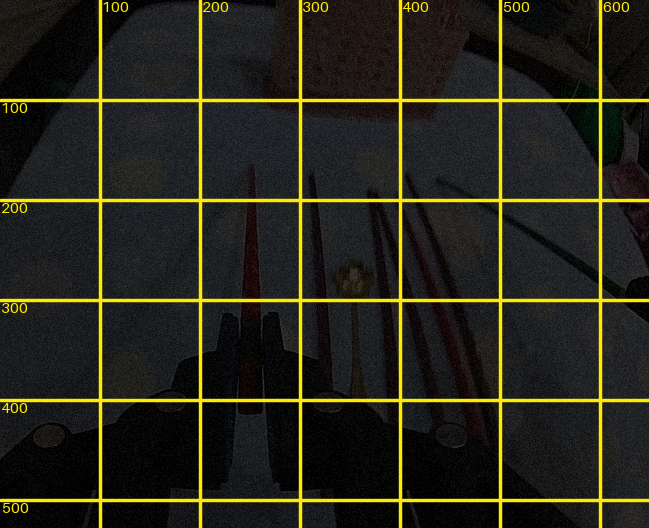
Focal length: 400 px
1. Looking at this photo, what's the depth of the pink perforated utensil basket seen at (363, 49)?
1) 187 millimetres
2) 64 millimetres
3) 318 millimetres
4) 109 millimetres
3
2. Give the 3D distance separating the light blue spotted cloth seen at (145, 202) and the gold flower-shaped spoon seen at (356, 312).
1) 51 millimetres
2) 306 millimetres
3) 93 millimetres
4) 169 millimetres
4
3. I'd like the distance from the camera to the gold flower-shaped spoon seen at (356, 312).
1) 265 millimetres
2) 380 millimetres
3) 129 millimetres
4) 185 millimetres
1
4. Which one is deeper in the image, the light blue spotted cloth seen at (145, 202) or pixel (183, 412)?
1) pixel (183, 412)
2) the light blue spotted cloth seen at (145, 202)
2
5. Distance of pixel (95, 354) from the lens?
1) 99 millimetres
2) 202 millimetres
2
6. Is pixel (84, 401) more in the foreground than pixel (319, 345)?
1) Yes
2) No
1
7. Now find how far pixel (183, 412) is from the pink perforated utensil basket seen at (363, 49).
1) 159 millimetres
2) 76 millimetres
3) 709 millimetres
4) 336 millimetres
4
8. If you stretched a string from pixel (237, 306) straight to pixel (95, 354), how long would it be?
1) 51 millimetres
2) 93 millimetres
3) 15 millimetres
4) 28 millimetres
2
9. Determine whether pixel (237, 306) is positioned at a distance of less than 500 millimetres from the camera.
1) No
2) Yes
2
